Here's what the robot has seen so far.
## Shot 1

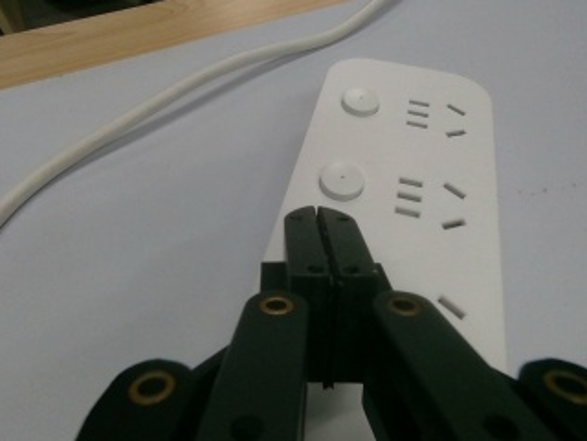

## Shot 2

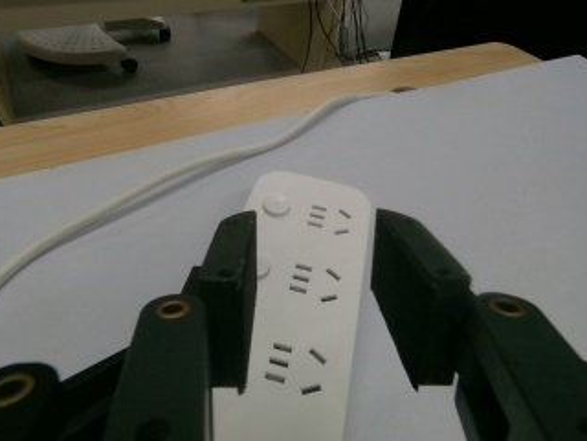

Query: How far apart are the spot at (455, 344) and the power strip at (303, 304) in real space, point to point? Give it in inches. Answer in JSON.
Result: {"value_in": 4}
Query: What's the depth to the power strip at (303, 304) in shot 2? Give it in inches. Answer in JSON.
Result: {"value_in": 7}
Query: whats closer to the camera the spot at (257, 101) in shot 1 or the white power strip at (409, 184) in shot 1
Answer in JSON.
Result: {"value": "white power strip at (409, 184) in shot 1"}
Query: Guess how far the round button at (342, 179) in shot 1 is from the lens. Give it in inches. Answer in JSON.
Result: {"value_in": 5}
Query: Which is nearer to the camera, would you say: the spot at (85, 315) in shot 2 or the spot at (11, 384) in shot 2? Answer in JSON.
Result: {"value": "spot at (11, 384) in shot 2"}
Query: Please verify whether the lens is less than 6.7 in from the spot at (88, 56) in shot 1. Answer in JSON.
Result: {"value": false}
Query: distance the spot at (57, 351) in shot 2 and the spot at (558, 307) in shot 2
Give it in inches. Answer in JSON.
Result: {"value_in": 10}
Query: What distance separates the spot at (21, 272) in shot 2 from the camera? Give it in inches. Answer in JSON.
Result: {"value_in": 8}
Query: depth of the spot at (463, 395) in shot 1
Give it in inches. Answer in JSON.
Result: {"value_in": 2}
